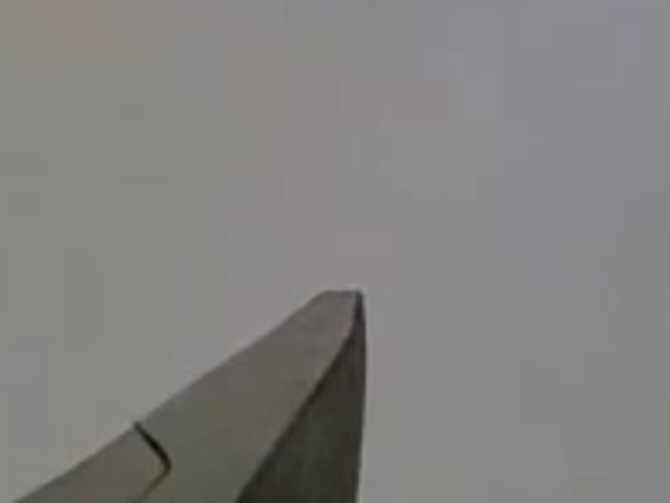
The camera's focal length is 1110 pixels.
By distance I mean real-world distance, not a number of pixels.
> Compute the norm of the vector from the spot at pixel x=504, y=432 to the spot at pixel x=432, y=309.
1.7 inches or so.
> Is the separation between the spot at pixel x=152, y=152 and the camera under 30 inches?
yes
> Which is nearer to the camera, would you say: the spot at pixel x=364, y=131 or the spot at pixel x=504, y=432?
That would be the spot at pixel x=504, y=432.
> Say whether the spot at pixel x=285, y=5 is located less than 40 inches from the camera that shot this.
yes
> Is it the case that the spot at pixel x=432, y=309 lies farther from the camera than the spot at pixel x=240, y=402?
yes
> depth of the spot at pixel x=493, y=186
Depth: 14.1 inches.
> Kindly provide the distance between the spot at pixel x=493, y=186 and the spot at pixel x=285, y=5.
The distance is about 4.2 inches.
